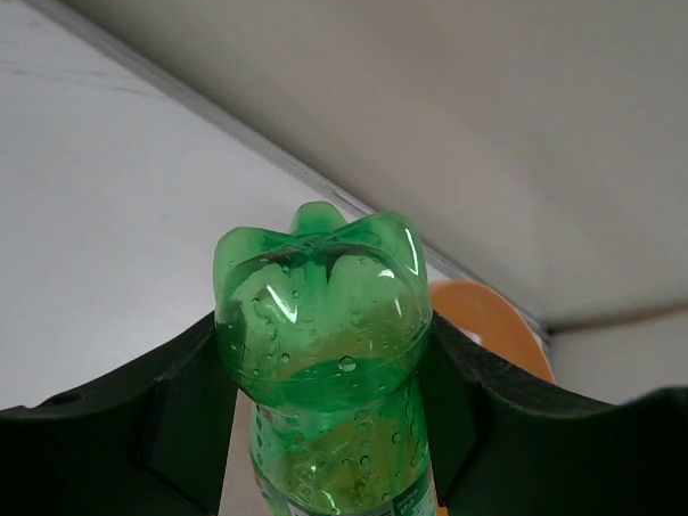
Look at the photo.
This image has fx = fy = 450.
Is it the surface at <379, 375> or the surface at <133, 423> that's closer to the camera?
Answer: surface at <133, 423>
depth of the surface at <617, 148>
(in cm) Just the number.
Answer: 59
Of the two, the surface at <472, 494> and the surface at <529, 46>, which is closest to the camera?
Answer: surface at <472, 494>
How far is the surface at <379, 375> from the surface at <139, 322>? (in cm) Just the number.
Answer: 41
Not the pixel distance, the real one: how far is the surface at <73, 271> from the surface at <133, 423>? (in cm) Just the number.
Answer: 43
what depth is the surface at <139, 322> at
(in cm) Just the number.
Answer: 45
